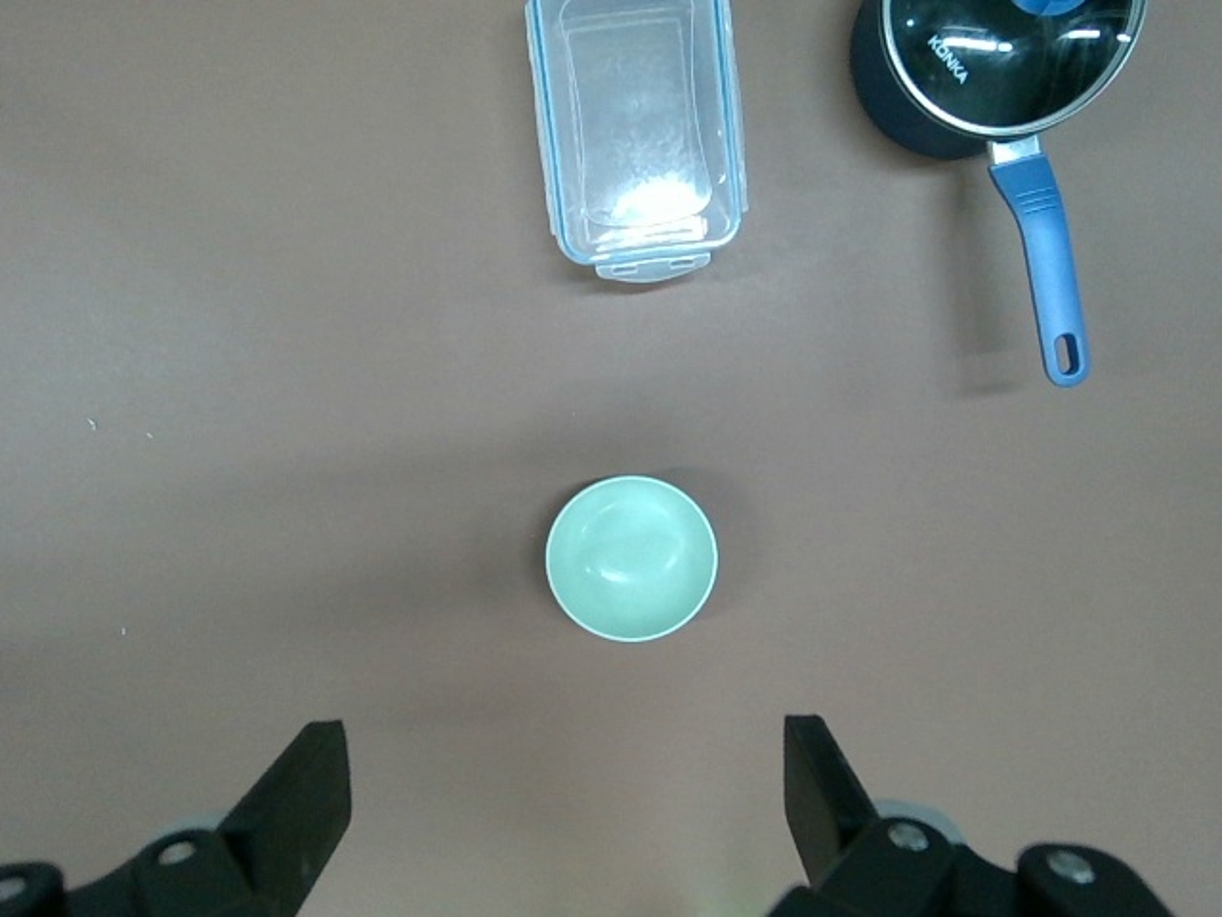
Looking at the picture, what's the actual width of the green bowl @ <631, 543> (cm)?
About 13.7cm, judging by the image.
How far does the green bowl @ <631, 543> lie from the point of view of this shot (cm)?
It's 62.0cm away.
